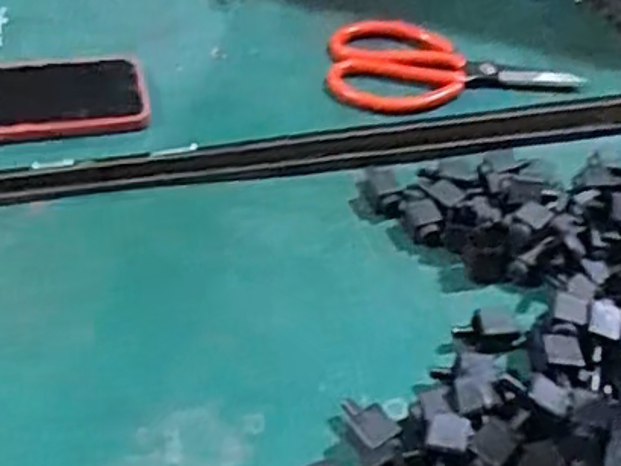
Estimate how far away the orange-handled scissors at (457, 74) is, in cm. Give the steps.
Opposite edges: (324, 79), (584, 80)
Physical span across the line of sight ~ 18.3 cm
Span in pixels = sqrt((584 - 324)**2 + (80 - 79)**2) = 260 px
Focal length ~ 880 px
Depth = focal length * physical span / span in pixels = 880 * 18.3 / 260 = 61.9 cm
